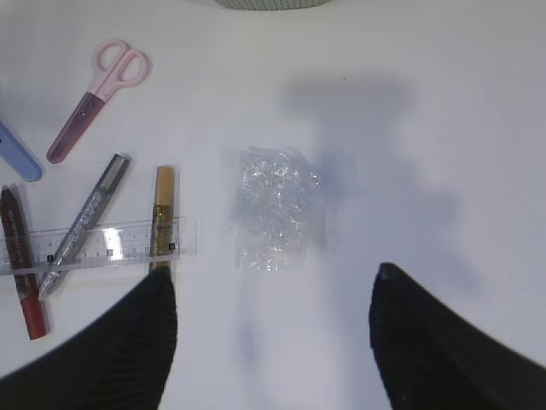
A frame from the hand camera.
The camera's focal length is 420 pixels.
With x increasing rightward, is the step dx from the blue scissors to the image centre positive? yes
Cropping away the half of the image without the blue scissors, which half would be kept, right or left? left
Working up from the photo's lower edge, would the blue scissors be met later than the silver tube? yes
